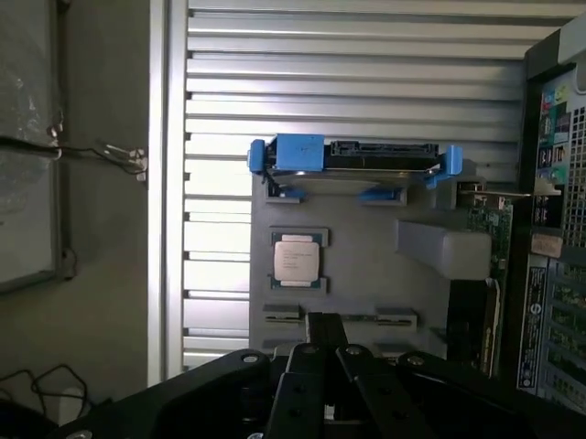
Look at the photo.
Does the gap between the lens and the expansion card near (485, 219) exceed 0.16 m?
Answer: yes
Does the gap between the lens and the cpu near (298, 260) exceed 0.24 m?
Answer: yes
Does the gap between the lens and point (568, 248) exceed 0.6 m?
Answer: no
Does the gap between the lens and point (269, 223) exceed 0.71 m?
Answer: no
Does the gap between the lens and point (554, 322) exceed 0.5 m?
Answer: no
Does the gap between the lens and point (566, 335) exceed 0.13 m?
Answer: yes
